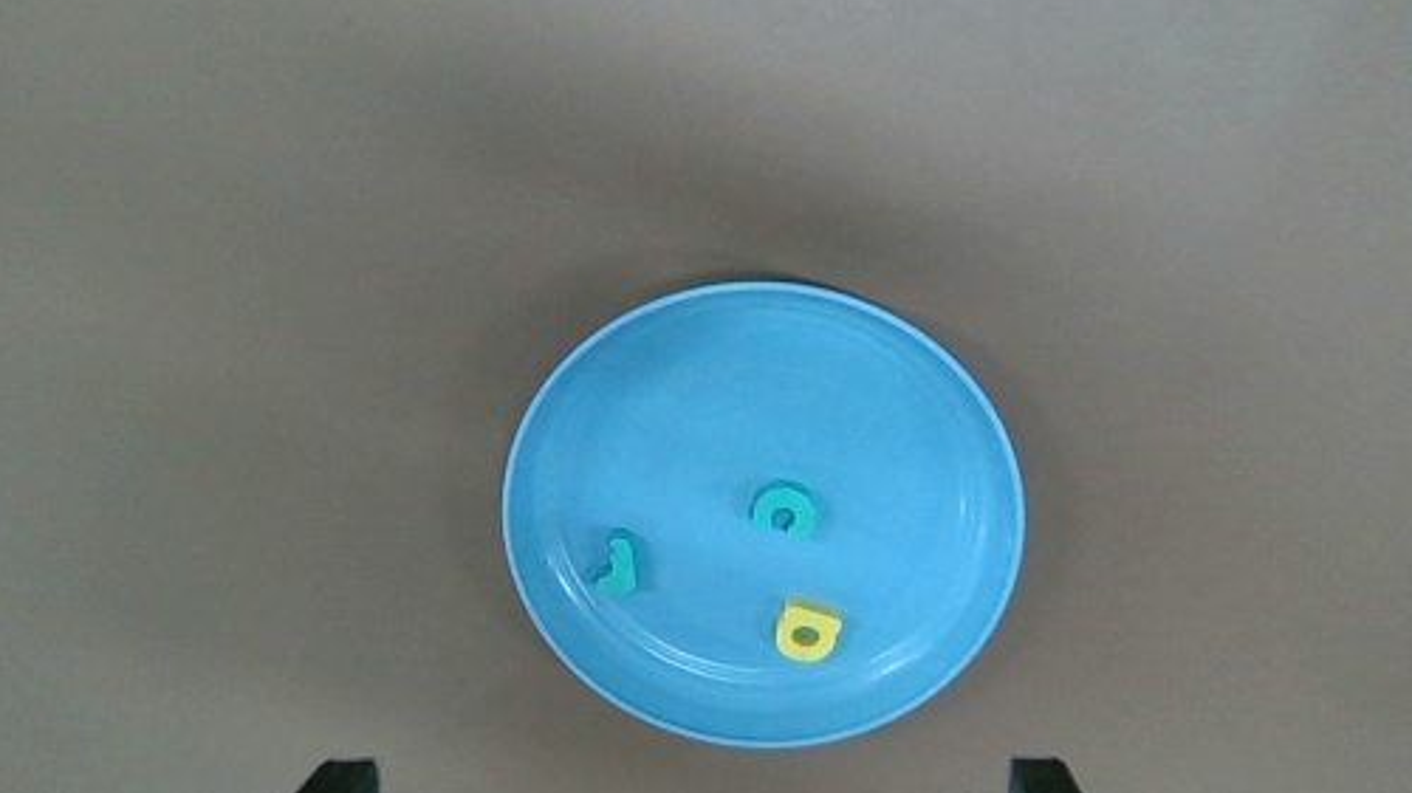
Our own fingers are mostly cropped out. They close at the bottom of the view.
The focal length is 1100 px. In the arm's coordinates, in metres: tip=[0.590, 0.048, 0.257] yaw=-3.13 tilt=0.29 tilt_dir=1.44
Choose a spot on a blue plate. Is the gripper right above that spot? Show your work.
Blue plate: at (766, 509)
Going straight down, the gripper lands at: (764, 290)
Gap right in the picture: about -0.001 m
Gap up in the picture: about -0.089 m
Picture right, in the arm's axes = (cos(yaw), sin(yaw)) = (cos(-3.13), sin(-3.13)) = (-1.000, -0.012)
Picture up, in the arm's axes = (-sin(yaw), cos(yaw)) = (0.012, -1.000)
Move = gap right * picture right + gap up * picture up = -0.001 * (-1.000, -0.012) + (-0.089) * (0.012, -1.000) = (0.000, 0.089) m
Target = tip + move = (0.590, 0.048) + (0.000, 0.089) = (0.590, 0.137) m
Distance to move = sqrt(0.000^2 + 0.089^2) = 0.089 m
Lined up (within 0.02 m)? 0.089 >= 0.02, so no
